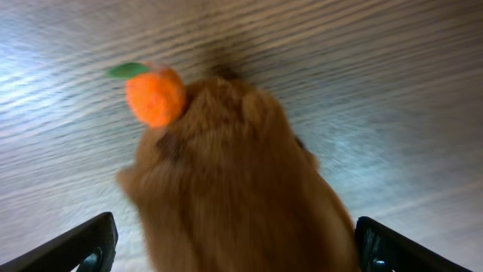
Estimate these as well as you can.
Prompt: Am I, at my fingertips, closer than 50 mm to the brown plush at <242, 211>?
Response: Yes.

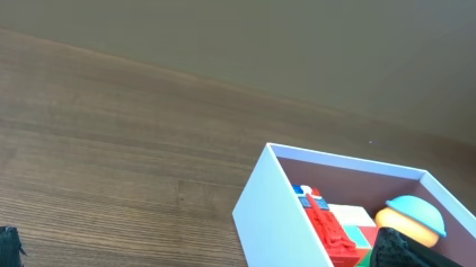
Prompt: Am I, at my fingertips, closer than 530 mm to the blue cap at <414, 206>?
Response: Yes.

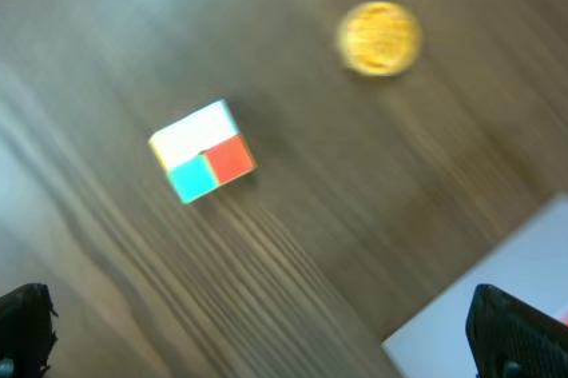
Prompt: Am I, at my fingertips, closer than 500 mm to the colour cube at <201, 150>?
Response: Yes.

